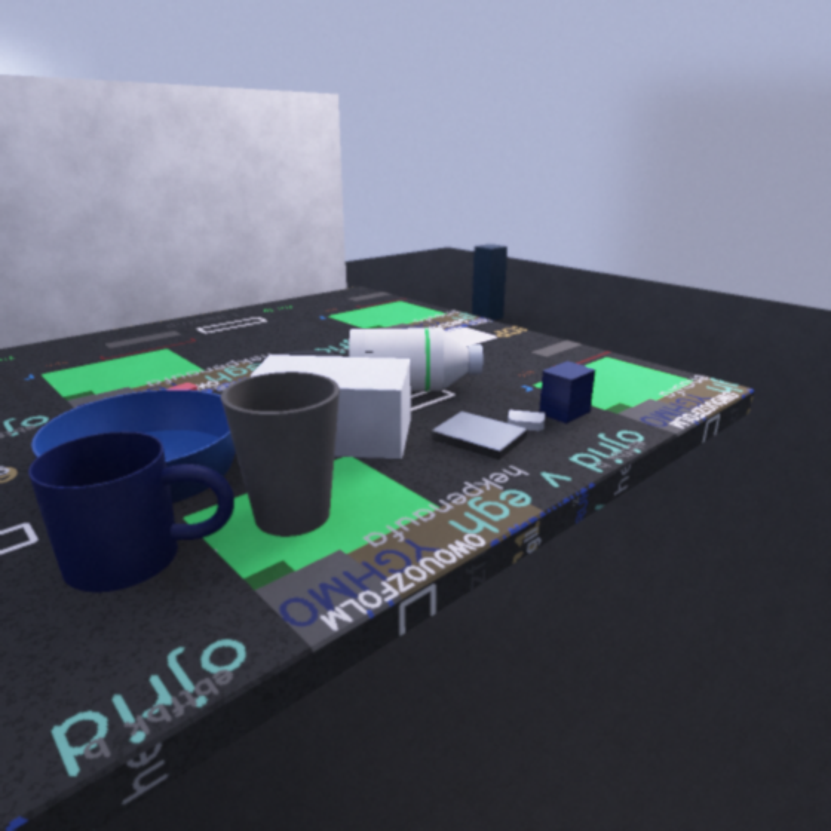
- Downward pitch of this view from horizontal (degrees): 24
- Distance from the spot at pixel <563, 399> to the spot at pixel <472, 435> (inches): 4
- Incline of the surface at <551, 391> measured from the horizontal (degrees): 90
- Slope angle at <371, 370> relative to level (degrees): 0
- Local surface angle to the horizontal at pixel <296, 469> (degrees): 83
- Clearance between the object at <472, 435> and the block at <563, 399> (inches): 2
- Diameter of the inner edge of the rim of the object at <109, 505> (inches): 3
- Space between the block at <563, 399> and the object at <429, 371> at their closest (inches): 3
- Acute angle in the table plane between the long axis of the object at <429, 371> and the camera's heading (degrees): 88
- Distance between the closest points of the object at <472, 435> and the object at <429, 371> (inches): 2
